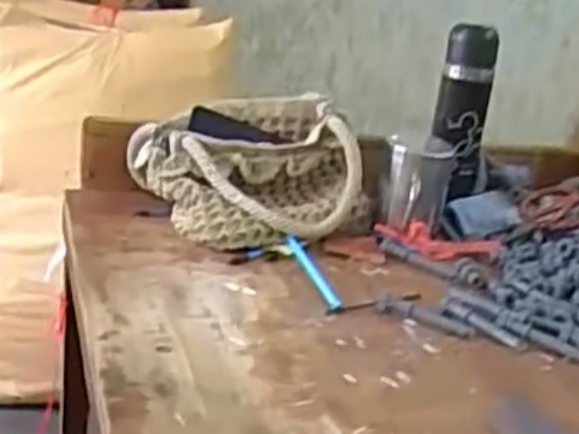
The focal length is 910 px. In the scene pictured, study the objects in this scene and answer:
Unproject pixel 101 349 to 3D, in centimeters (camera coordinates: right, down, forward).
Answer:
(-15.7, 11.1, 75.5)

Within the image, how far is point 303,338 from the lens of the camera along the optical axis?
0.823 meters

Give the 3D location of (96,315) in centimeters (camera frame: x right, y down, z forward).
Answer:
(-17.3, 8.9, 81.4)

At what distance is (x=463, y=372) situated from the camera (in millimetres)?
791

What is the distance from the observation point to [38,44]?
211.6 centimetres

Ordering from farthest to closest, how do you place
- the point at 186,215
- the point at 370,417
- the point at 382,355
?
the point at 186,215, the point at 382,355, the point at 370,417

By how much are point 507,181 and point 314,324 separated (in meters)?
0.493

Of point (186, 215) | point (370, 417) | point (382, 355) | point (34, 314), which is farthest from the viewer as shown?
point (34, 314)

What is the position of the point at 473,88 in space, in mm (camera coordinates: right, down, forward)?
(238, -165, 1171)

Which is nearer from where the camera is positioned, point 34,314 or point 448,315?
point 448,315

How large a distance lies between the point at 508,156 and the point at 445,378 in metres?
0.540

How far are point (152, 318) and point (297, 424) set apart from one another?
20.2 centimetres

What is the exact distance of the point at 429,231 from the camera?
108.1 cm

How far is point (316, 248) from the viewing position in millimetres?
1019

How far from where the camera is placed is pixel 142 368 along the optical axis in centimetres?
74.2

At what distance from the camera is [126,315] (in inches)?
32.42

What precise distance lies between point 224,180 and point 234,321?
24.3 cm

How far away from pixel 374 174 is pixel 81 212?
37.0 centimetres

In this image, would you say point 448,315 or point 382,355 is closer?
point 382,355

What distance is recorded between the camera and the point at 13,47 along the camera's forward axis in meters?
2.144

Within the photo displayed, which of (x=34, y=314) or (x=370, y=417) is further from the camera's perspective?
(x=34, y=314)

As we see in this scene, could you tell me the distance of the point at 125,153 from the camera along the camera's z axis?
1.116 m

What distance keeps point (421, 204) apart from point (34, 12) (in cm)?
167.2
